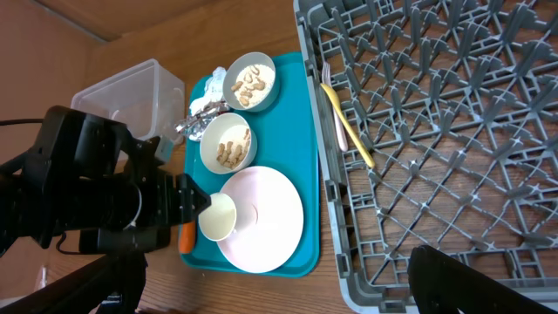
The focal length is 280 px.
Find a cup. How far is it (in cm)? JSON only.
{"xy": [227, 218], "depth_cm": 45.6}
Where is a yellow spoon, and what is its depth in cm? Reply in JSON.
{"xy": [330, 92], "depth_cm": 44.6}
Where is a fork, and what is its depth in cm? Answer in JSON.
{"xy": [326, 71], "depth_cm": 49.0}
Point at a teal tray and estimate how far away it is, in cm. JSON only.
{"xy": [282, 125], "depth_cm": 54.6}
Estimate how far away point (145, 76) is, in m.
0.66
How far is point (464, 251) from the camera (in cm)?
36.9
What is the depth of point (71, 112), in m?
0.27
